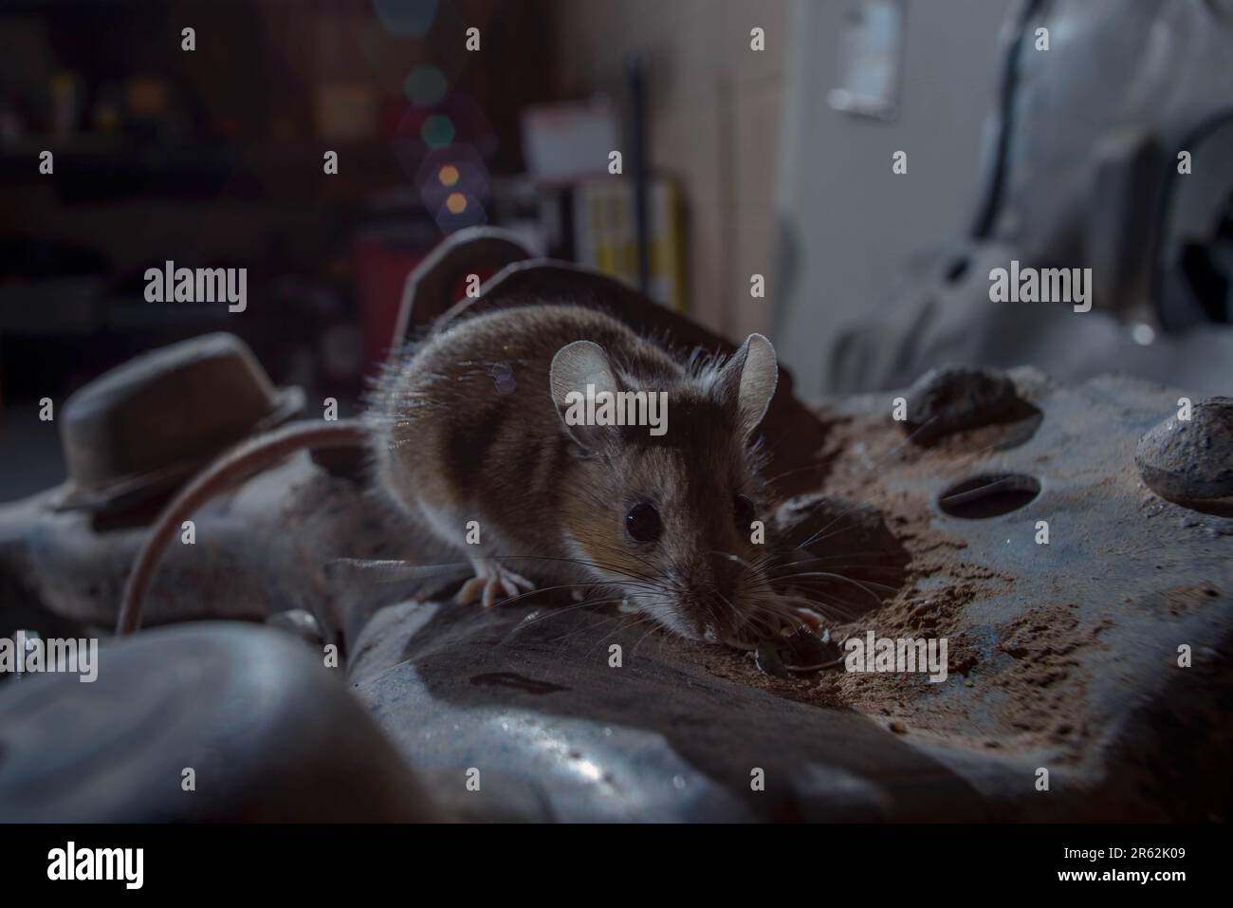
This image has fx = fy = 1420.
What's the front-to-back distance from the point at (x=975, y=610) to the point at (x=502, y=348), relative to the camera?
1.3 inches.
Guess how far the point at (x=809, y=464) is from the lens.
10.0 inches.
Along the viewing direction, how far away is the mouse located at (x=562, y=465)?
9.2 inches.
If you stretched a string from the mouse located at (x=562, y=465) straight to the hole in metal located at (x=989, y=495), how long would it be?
2.7 inches.
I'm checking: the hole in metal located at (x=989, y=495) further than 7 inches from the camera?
Yes.
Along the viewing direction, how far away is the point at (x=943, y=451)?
9.6 inches.
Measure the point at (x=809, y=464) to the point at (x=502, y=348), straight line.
2.3 inches.
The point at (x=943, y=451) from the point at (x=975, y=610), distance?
1.8 inches.
